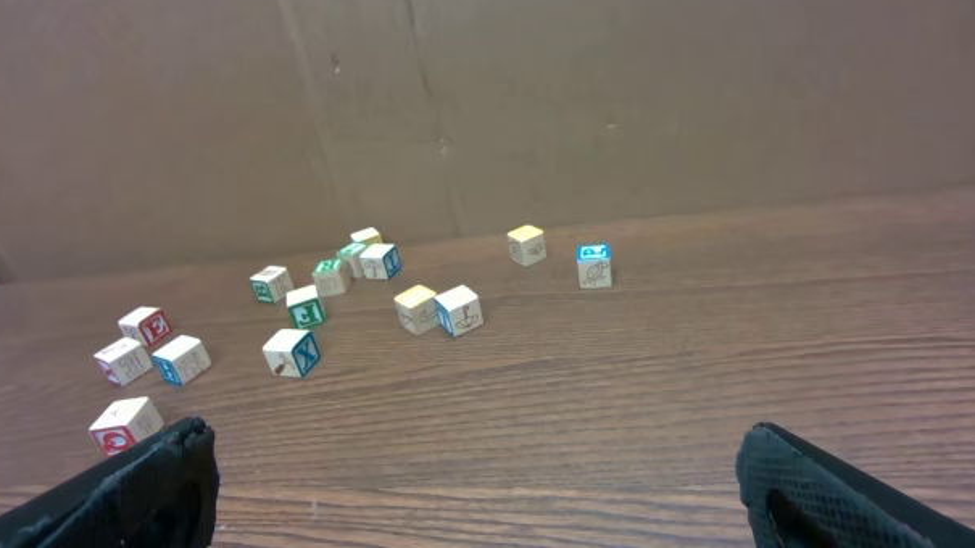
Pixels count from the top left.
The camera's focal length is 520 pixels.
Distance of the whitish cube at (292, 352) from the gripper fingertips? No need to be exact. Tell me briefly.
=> My estimate: 38 centimetres.
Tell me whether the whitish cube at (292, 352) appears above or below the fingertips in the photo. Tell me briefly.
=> In the photo, the whitish cube at (292, 352) is above the fingertips.
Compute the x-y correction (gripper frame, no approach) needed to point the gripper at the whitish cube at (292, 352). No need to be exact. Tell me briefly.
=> Go 17 centimetres left and 18 centimetres down.
